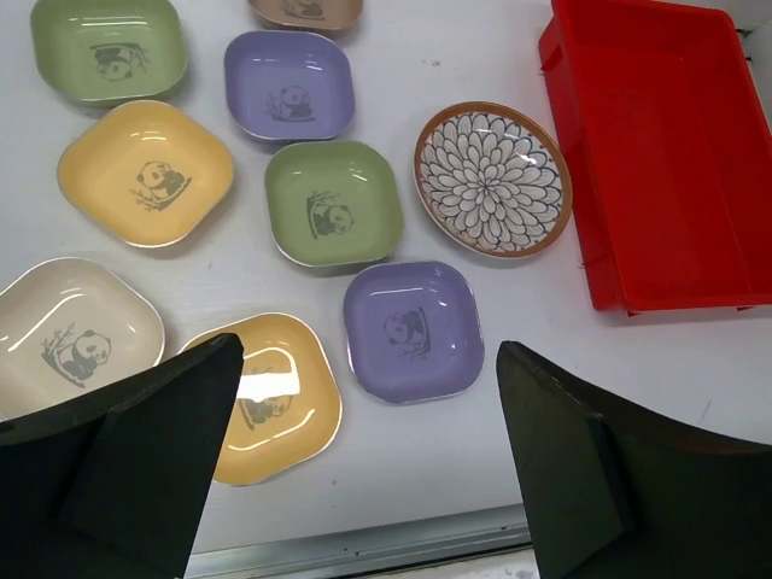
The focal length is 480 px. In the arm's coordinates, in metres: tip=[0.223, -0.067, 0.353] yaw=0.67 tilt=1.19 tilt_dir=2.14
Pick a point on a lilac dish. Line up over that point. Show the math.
Lilac dish: at (416, 349)
Spot straight below the gripper: (297, 409)
Offset right in the picture ≈ 0.123 m
Offset up in the picture ≈ 0.066 m
Picture right, in the arm's axes = (cos(yaw), sin(yaw)) = (cos(0.67), sin(0.67)) = (0.784, 0.621)
Picture up, in the arm's axes = (-sin(yaw), cos(yaw)) = (-0.621, 0.784)
Move = offset right × picture right + offset up × picture up = 0.123 × (0.784, 0.621) + 0.066 × (-0.621, 0.784) = (0.055, 0.128) m
Target = tip + move = (0.223, -0.067) + (0.055, 0.128) = (0.278, 0.061) m
Distance to move = √(0.055² + 0.128²) = 0.139 m
Lined up already (within 0.02 m)? 0.139 ≥ 0.02, so no
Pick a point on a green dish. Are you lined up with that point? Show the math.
Green dish: at (333, 198)
Spot straight below the gripper: (297, 409)
Offset right in the picture ≈ 0.026 m
Offset up in the picture ≈ 0.234 m
Picture right, in the arm's axes = (cos(yaw), sin(yaw)) = (cos(0.67), sin(0.67)) = (0.784, 0.621)
Picture up, in the arm's axes = (-sin(yaw), cos(yaw)) = (-0.621, 0.784)
Move = offset right × picture right + offset up × picture up = 0.026 × (0.784, 0.621) + 0.234 × (-0.621, 0.784) = (-0.125, 0.200) m
Target = tip + move = (0.223, -0.067) + (-0.125, 0.200) = (0.098, 0.133) m
Distance to move = √((-0.125)² + 0.200²) = 0.236 m
Lined up (within 0.02 m)? 0.236 ≥ 0.02, so no
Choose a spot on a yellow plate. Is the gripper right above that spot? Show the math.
Yellow plate: at (146, 171)
Spot straight below the gripper: (297, 409)
Offset right in the picture ≈ -0.172 m
Offset up in the picture ≈ 0.240 m
Picture right, in the arm's axes = (cos(yaw), sin(yaw)) = (cos(0.67), sin(0.67)) = (0.784, 0.621)
Picture up, in the arm's axes = (-sin(yaw), cos(yaw)) = (-0.621, 0.784)
Move = offset right × picture right + offset up × picture up = -0.172 × (0.784, 0.621) + 0.240 × (-0.621, 0.784) = (-0.284, 0.081) m
Target = tip + move = (0.223, -0.067) + (-0.284, 0.081) = (-0.061, 0.014) m
Distance to move = √((-0.284)² + 0.081²) = 0.295 m
Lined up (within 0.02 m)? 0.295 ≥ 0.02, so no
